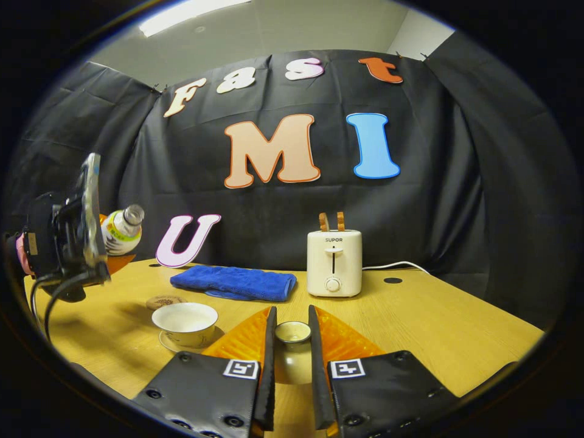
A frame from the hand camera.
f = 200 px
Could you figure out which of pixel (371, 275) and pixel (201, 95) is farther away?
Pixel (201, 95).

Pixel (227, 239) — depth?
795 mm.

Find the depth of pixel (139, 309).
276 mm.

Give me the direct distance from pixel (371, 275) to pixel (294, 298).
293 mm.

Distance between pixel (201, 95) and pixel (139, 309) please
1242 mm.

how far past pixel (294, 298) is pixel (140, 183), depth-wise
426 mm.

